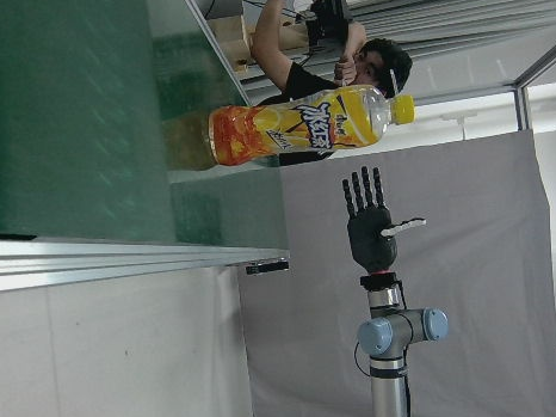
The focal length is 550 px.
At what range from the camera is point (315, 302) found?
1.71 m

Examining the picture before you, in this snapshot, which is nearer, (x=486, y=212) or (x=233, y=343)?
(x=233, y=343)

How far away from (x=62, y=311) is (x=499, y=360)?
1.41 meters

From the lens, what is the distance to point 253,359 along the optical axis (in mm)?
1737

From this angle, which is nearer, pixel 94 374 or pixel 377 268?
pixel 94 374

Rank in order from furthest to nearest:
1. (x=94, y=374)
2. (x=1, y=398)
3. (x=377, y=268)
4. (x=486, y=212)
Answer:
(x=486, y=212) → (x=377, y=268) → (x=94, y=374) → (x=1, y=398)

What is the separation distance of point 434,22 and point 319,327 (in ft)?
6.80

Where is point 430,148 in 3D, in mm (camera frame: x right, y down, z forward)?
(455, -178, 1703)

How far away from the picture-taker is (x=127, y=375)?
0.78 meters

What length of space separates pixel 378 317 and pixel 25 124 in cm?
119.2

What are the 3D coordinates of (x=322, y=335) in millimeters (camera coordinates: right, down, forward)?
(139, 394, 1708)

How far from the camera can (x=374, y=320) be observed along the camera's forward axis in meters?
1.23

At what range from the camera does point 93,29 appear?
30.3 cm

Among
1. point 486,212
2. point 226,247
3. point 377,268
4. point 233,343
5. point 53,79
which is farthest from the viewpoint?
point 486,212

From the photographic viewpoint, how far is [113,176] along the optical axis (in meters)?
0.30

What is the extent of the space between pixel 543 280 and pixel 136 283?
1.27m

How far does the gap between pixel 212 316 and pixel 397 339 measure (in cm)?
45.0

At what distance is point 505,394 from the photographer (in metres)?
1.64

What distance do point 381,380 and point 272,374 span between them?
1.914 feet

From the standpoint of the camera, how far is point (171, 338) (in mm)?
1003

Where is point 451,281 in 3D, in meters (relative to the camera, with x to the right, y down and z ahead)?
(0.521, 0.220, 1.687)

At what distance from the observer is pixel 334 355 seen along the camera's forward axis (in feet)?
5.58

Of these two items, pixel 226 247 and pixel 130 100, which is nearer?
pixel 130 100
